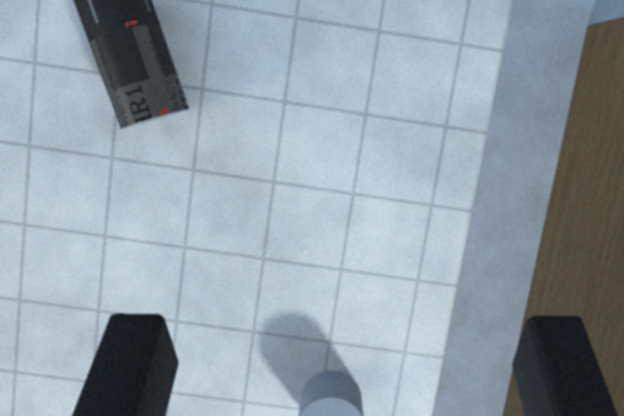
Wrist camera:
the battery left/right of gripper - left
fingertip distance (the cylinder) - 19.6 centimetres
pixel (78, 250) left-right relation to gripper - left
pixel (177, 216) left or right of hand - left
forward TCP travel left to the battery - 16.4 centimetres
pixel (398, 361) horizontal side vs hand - right
